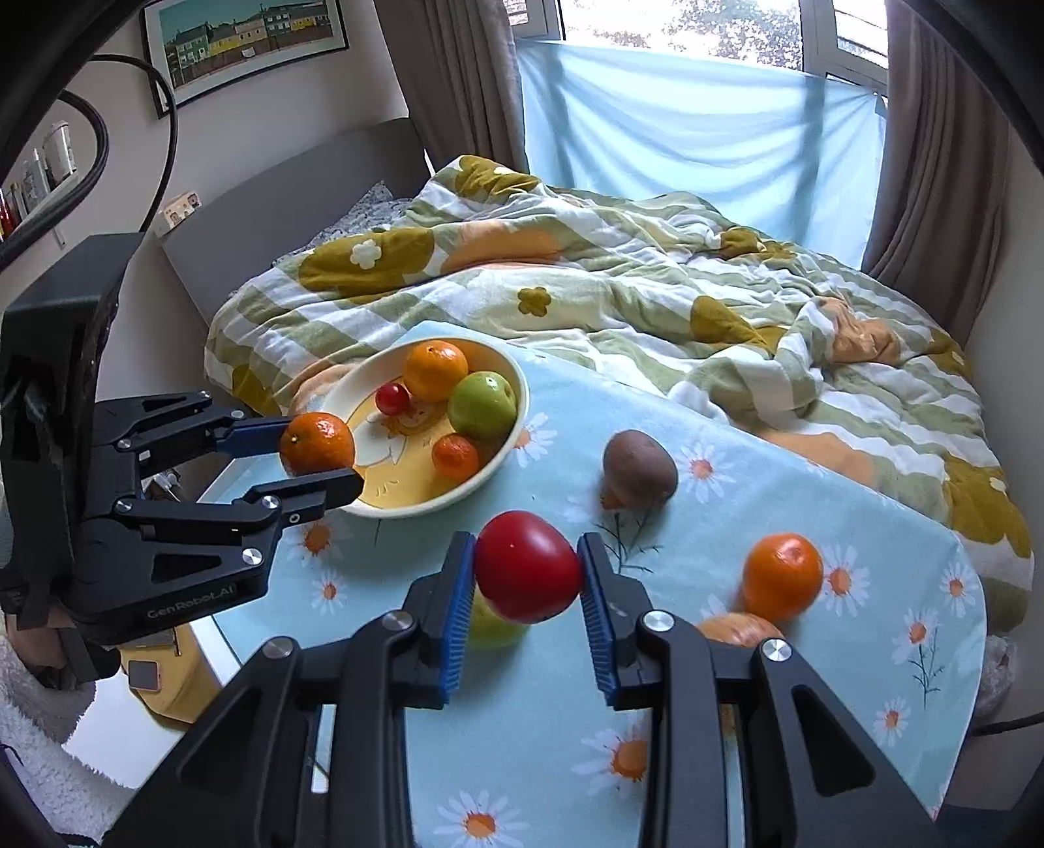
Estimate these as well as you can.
[request] Would a student be correct in claiming the camera is closer to the orange at (781, 587) than to the red fruit at (527, 569)?
[reply] no
[request] Is pulling the orange at (781, 587) to the left in the photo a way to move it away from the red fruit at (527, 569)?
[reply] no
[request] After a 90-degree clockwise rotation of the image, is the orange at (781, 587) positioned below or above the red fruit at (527, 569)?
[reply] below
[request] Dragging both straight at the camera, does the orange at (781, 587) reach it before the red fruit at (527, 569)?
[reply] no
